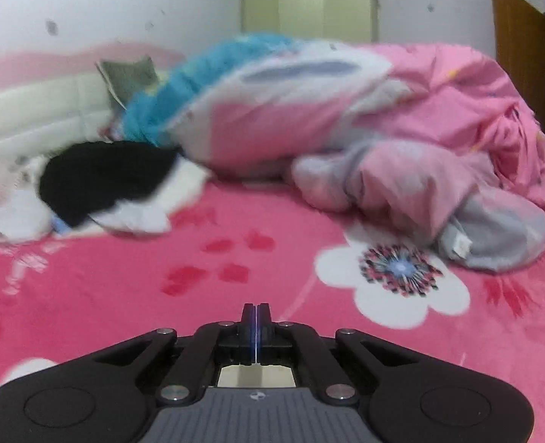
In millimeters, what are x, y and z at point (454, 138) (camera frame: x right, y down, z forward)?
(414, -196, 530)

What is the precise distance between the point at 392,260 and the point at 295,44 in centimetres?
58.1

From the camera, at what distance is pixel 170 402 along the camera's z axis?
0.157ft

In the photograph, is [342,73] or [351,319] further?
[342,73]

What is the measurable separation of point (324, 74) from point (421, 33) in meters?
2.001

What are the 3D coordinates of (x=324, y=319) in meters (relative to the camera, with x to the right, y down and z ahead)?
(0.060, 0.109, 0.304)

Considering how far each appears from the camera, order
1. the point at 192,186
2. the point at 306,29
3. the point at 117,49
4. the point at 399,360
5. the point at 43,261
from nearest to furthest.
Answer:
the point at 399,360 → the point at 43,261 → the point at 192,186 → the point at 117,49 → the point at 306,29

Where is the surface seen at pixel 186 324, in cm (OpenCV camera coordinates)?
(-9.5, 11.3, 28.9)

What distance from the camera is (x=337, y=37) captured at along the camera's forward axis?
169.1cm

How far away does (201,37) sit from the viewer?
61.79 inches

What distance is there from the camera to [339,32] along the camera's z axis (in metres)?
1.672

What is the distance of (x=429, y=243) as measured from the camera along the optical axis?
0.418 m

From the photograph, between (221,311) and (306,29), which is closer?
(221,311)

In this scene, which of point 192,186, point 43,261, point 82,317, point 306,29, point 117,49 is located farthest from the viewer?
point 306,29

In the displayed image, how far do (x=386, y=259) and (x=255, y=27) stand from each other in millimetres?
2151

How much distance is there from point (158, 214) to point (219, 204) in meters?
0.139

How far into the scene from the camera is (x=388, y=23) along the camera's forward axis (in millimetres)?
1748

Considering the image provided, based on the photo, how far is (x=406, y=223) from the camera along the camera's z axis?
0.446m

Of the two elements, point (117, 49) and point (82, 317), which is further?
point (117, 49)

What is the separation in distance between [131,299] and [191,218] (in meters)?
0.243

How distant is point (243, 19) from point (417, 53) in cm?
187.6

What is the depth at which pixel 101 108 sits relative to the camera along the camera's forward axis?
104.7 cm

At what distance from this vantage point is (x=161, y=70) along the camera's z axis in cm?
131.1
